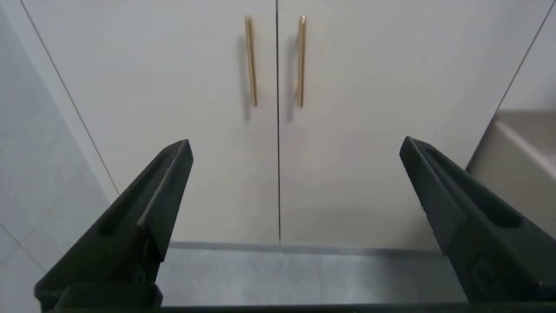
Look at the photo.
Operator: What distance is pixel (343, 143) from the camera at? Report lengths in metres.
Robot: 0.57 m
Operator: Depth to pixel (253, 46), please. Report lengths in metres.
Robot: 0.43 m
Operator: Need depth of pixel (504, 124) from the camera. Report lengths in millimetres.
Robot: 525 mm
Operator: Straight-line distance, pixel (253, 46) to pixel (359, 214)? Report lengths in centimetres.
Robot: 47 cm
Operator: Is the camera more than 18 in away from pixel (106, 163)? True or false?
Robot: True
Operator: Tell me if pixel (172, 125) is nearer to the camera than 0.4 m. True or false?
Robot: False
